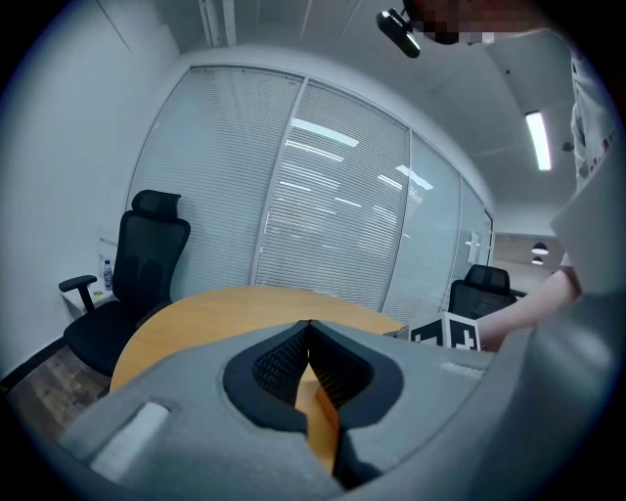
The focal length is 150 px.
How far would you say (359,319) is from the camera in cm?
64.9

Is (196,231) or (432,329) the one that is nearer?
(432,329)

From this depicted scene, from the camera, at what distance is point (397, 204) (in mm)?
1177

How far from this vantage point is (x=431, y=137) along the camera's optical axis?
1.26 metres

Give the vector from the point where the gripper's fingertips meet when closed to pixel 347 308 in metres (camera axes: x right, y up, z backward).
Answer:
(0.184, -0.273, -0.651)

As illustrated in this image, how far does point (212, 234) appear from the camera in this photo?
0.88 m

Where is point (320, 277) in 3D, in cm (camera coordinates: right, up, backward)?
(5.7, -20.8, -106.5)

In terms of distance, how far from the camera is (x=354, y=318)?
0.65 metres

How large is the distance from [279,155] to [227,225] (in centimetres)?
59.3

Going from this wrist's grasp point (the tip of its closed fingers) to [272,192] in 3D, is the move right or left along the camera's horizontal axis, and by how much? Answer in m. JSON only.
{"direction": "left", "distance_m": 0.272}

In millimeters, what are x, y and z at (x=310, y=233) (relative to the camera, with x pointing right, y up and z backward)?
(-13, 108, -1015)

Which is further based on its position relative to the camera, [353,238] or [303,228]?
[353,238]

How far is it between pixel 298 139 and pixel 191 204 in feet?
2.88

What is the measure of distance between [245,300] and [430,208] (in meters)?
1.82

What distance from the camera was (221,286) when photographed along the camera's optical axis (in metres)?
0.93

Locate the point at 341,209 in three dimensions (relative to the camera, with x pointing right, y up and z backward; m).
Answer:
(0.216, 0.288, -1.054)

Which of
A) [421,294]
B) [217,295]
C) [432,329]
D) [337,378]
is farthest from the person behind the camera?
[421,294]

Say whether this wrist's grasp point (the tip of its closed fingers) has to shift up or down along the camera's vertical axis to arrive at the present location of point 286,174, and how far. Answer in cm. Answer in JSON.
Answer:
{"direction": "up", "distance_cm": 55.9}

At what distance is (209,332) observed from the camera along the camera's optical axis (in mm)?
339

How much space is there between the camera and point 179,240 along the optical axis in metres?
0.69

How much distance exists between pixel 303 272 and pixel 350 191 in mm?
699

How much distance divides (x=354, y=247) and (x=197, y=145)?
1.40 metres

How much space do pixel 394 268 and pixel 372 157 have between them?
3.237 ft

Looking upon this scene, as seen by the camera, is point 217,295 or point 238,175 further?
point 238,175

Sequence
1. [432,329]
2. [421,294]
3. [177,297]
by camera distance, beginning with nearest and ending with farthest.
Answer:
[432,329] < [177,297] < [421,294]

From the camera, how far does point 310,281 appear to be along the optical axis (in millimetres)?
1050

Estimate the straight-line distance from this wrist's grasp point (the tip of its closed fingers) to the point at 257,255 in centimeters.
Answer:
91.1
